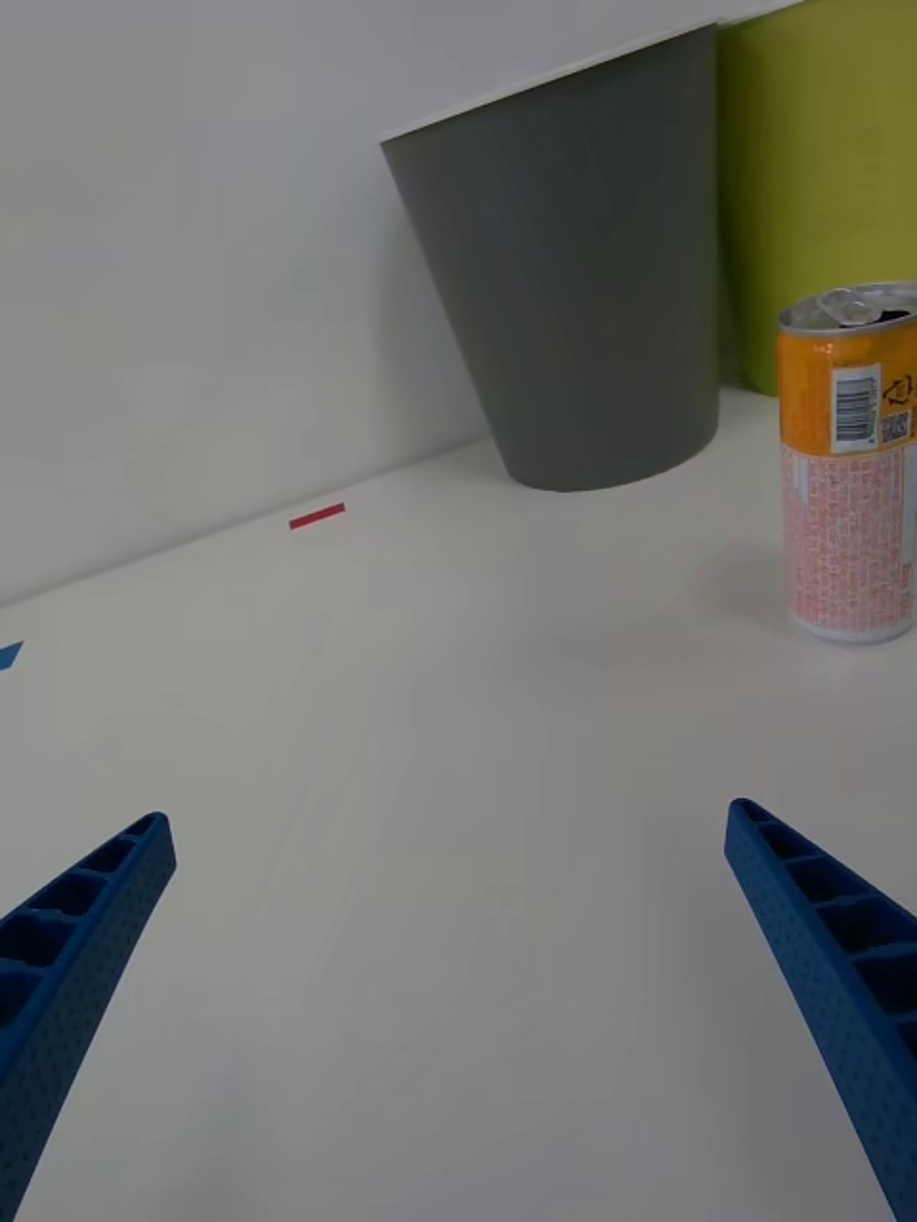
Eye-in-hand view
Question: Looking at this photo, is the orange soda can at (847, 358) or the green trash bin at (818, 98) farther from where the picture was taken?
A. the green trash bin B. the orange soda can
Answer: A

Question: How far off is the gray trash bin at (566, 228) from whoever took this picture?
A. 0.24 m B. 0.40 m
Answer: B

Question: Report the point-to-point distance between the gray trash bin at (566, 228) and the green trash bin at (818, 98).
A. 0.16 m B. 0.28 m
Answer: A

